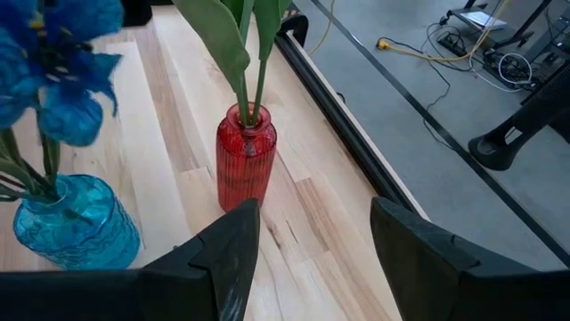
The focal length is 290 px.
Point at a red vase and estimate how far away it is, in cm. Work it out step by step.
Position in the image: (247, 169)
Opposite edges: (216, 158), (273, 158)
Size in pixels = 273 - 216 = 57 px
Actual size ≈ 5.0 cm
Depth = focal length × actual size / size in pixels = 290 × 5.0 / 57 = 25.4 cm
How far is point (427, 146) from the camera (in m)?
1.766
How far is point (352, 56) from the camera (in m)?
2.252
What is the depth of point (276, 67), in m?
0.486
